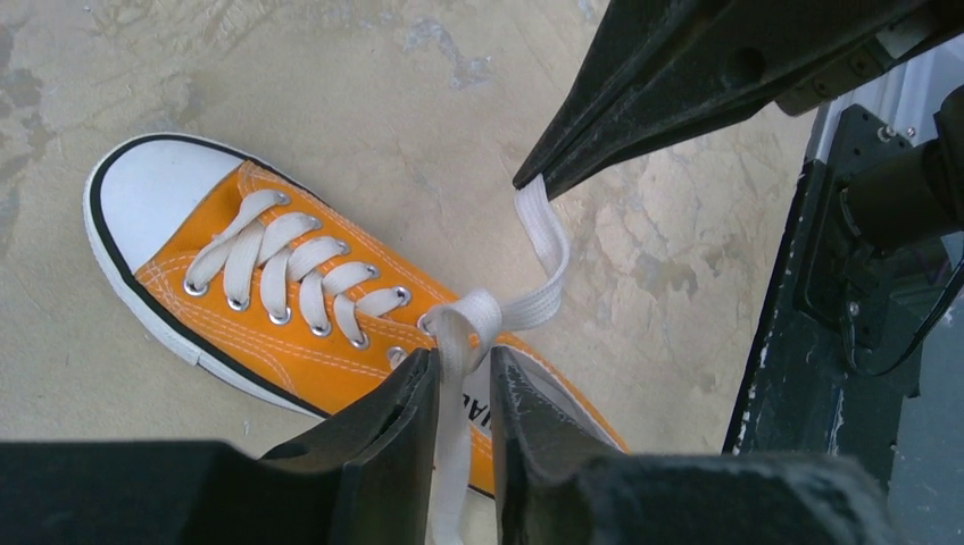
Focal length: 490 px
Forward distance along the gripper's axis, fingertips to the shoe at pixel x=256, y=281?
4.7 centimeters from the fingertips.
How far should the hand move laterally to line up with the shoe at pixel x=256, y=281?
Just about 8.4 centimeters left.
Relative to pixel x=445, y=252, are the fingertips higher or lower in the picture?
In the picture, the fingertips appear lower than pixel x=445, y=252.
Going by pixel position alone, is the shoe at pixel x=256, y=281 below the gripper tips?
No.
